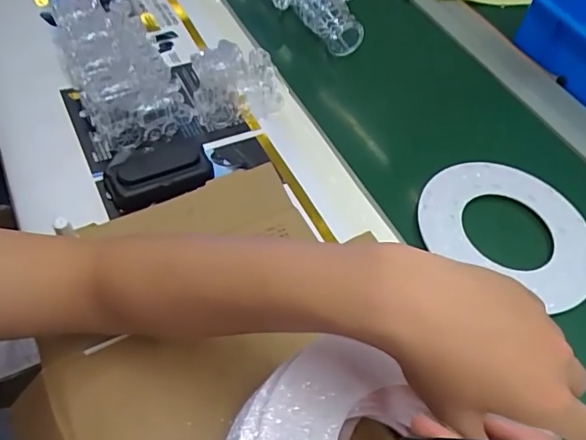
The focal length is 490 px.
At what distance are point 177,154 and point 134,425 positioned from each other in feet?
0.907

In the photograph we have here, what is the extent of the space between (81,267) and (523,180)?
0.492 m

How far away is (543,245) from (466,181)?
0.108 m

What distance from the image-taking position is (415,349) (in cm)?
24.5

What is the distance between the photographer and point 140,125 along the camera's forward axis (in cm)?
52.4

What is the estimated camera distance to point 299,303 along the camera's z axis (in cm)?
27.5

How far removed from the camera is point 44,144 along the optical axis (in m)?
0.627

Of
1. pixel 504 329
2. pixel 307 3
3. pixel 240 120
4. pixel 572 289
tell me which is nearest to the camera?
pixel 504 329

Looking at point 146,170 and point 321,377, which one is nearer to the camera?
point 321,377

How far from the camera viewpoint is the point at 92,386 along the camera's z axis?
0.391 meters

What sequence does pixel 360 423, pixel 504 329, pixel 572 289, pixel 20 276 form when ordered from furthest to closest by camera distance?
pixel 572 289, pixel 360 423, pixel 20 276, pixel 504 329

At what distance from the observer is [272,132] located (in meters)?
0.589

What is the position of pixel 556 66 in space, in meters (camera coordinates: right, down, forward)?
(0.384, -0.224, 0.710)

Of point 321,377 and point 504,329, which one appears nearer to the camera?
point 504,329

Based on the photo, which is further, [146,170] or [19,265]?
[146,170]

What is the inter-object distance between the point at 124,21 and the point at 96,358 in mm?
368

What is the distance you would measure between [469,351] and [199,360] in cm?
25.3

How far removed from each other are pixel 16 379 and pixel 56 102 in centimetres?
39.9

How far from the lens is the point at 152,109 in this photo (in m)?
0.518

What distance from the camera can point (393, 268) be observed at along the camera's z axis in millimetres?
252

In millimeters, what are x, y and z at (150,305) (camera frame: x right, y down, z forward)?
(-96, 58, 328)

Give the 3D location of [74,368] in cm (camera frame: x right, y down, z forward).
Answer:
(-17.7, 12.0, 39.4)

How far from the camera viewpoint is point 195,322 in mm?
323
